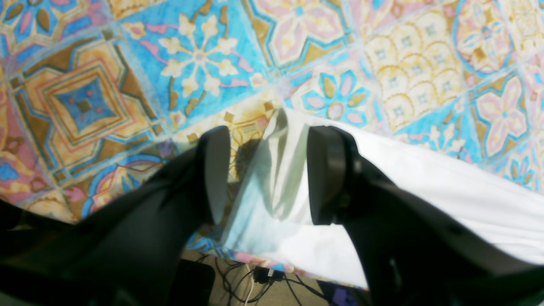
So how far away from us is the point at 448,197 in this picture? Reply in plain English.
The estimated depth of the point at 448,197 from the camera is 24.1cm.
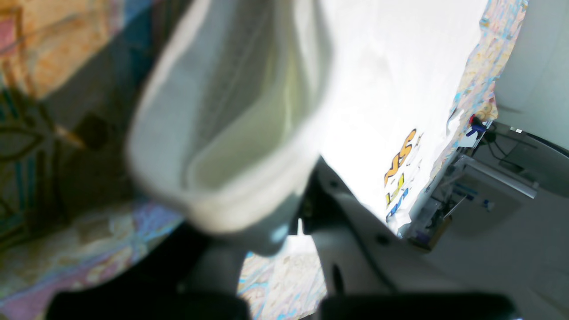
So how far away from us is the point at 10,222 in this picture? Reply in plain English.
The estimated depth of the point at 10,222 from the camera is 6.3cm.
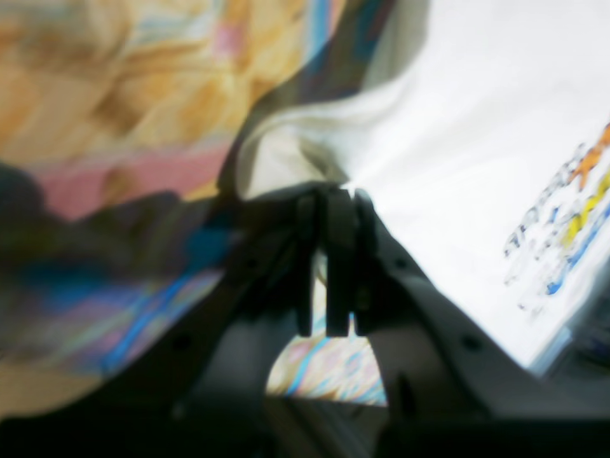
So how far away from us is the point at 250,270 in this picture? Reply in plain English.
The estimated depth of the point at 250,270 from the camera is 8.2cm.
